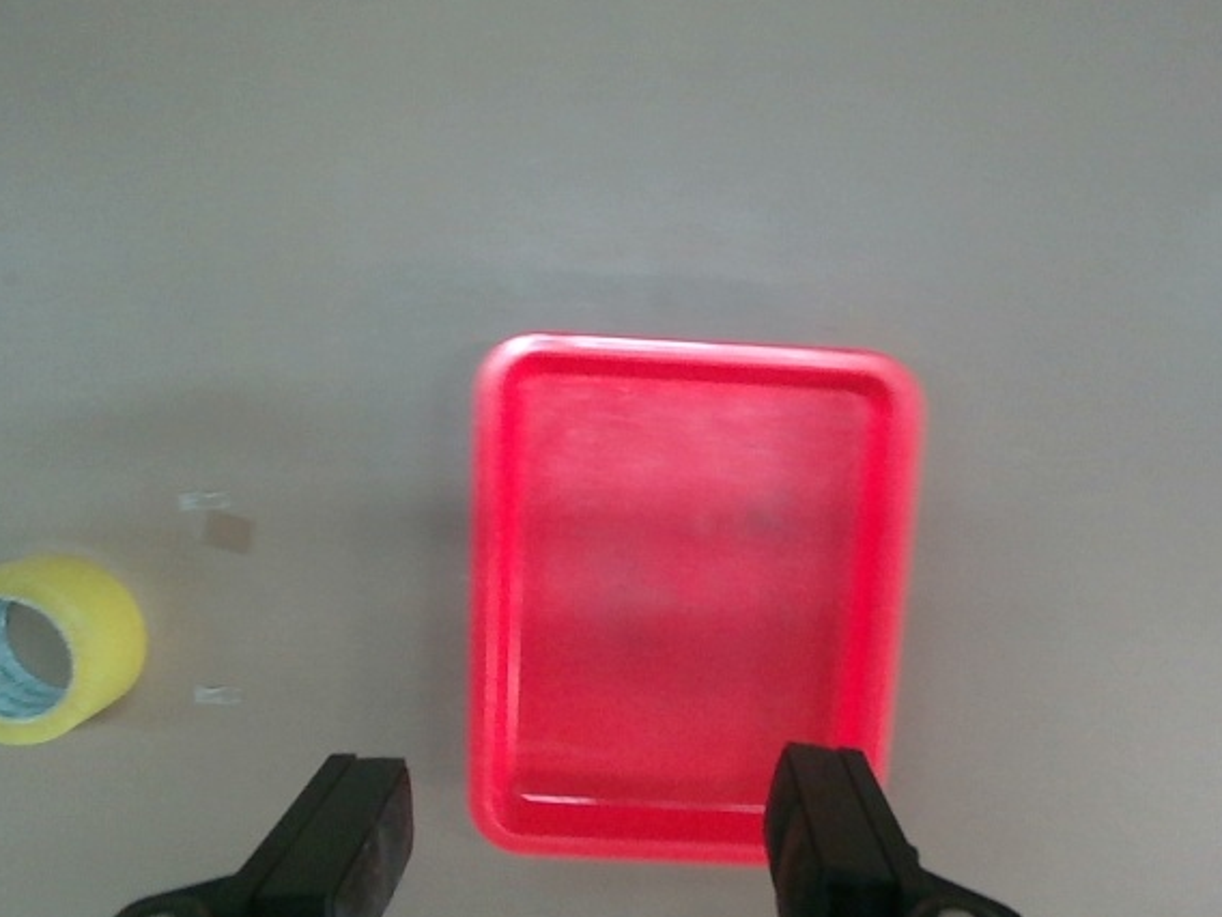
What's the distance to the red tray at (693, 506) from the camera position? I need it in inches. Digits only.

21.0

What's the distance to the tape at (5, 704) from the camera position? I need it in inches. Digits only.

20.4

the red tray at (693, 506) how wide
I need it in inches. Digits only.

10.4

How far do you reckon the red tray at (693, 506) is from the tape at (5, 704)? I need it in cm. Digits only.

45.1

